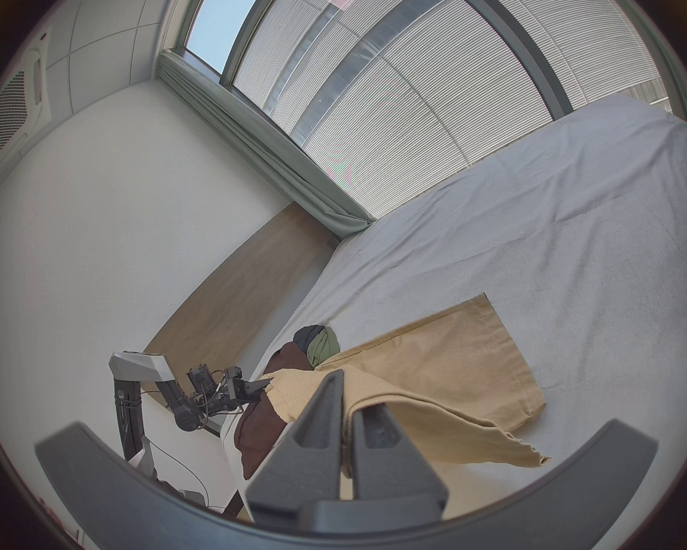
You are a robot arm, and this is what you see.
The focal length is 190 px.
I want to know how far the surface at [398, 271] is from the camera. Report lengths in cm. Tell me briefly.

Maybe 60.9 centimetres.

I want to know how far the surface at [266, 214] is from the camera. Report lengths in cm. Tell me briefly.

Maybe 124.6 centimetres.

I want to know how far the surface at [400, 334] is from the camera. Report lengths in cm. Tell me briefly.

Maybe 39.5 centimetres.

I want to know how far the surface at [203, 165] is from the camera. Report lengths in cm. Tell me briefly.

Maybe 103.8 centimetres.

